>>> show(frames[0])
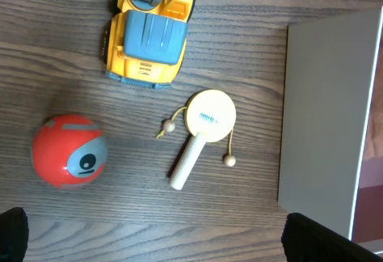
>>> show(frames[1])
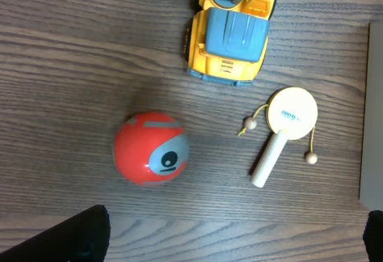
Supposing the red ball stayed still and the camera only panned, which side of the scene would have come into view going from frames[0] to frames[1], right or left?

Left.

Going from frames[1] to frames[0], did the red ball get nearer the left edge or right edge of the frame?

Left edge.

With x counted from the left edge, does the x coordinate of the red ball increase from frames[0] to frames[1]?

Yes.

